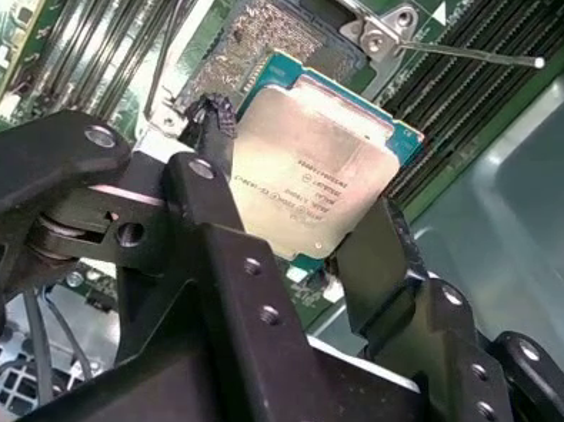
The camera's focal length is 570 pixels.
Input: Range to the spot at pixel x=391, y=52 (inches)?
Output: 8.5 in
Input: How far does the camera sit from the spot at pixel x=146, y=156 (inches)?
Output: 4.7 in
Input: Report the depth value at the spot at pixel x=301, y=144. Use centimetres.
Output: 14.6 cm
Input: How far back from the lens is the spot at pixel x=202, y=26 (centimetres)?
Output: 20.8 cm
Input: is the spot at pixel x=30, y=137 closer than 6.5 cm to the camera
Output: no
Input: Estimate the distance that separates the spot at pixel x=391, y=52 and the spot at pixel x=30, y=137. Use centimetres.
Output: 15.4 cm
